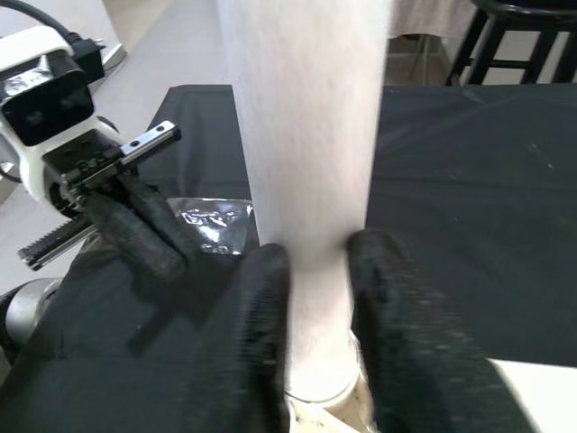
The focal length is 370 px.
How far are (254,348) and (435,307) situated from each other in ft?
0.10

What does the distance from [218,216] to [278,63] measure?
0.30 meters

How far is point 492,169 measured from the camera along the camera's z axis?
1.245ft

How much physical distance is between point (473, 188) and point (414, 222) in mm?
78

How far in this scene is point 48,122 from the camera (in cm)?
19.2

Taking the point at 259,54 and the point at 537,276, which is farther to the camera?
the point at 537,276

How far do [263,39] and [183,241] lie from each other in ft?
0.48

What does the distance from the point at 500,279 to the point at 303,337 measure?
0.809ft

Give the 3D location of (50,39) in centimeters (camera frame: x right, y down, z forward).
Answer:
(-11.9, -8.6, 18.0)

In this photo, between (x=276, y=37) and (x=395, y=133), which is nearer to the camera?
(x=276, y=37)

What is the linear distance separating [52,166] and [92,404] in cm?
16.9

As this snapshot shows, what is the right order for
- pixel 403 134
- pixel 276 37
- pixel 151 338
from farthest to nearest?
pixel 403 134 > pixel 151 338 > pixel 276 37

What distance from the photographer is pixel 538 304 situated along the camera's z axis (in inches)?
11.19

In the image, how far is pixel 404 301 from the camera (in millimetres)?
64

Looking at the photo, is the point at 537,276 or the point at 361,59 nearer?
the point at 361,59

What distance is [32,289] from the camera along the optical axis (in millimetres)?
335

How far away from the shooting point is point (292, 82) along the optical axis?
0.236 feet

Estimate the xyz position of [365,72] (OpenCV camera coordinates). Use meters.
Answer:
(0.015, -0.028, 0.074)

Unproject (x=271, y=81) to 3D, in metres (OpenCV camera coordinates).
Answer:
(-0.004, -0.026, 0.073)

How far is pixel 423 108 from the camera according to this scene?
44.3cm

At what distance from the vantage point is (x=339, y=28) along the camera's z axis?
0.07 metres

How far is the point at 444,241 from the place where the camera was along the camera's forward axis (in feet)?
1.07

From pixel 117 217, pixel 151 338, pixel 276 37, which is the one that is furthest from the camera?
pixel 151 338
